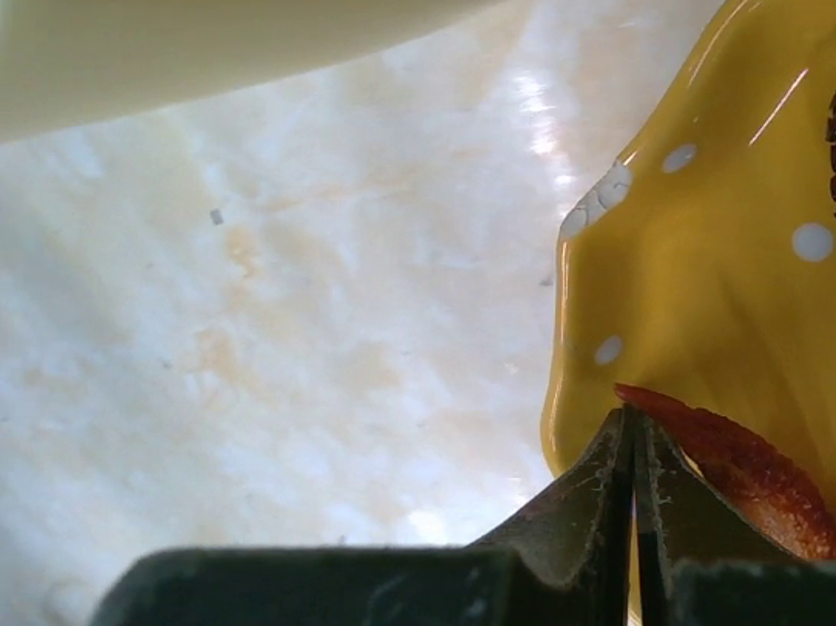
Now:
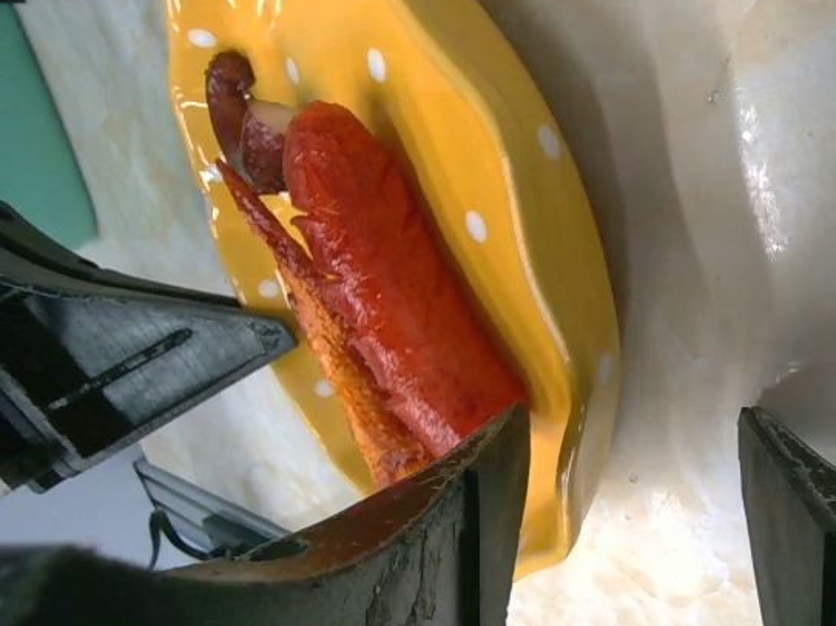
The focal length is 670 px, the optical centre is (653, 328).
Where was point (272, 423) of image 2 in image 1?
[89, 554]
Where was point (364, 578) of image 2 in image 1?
on the gripper
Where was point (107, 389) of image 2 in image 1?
out of view
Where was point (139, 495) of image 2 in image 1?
out of view
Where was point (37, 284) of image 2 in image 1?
out of view
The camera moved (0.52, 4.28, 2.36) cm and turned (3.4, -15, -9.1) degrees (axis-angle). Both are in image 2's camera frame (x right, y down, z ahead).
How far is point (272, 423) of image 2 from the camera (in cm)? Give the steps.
Match in image 1: (89, 554)
Lens distortion: too large to triangulate
Depth ≈ 36.0 cm
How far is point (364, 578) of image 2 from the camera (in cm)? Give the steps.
Match in image 1: it moves with the camera, so can't triangulate
Depth ≈ 6.2 cm
